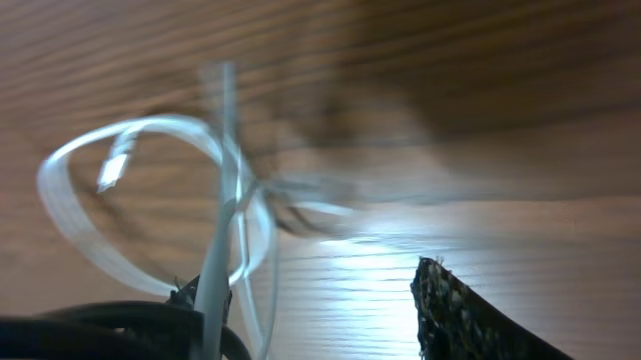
How long would a straight line from point (618, 104) to point (27, 271) be (mm)? A rough figure will do. Answer in a sentence.

Point (27, 271) lies at a distance from point (618, 104) of about 345 mm.

Which sits further from the lens, point (475, 215) or point (18, 134)? Answer in a sentence.

Of point (18, 134) and point (475, 215), the more distant from the viewpoint is point (18, 134).

Depth reading at point (27, 271) (mm)? A rough figure will do. Answer in a sentence.

Point (27, 271) lies at roughly 231 mm from the camera.

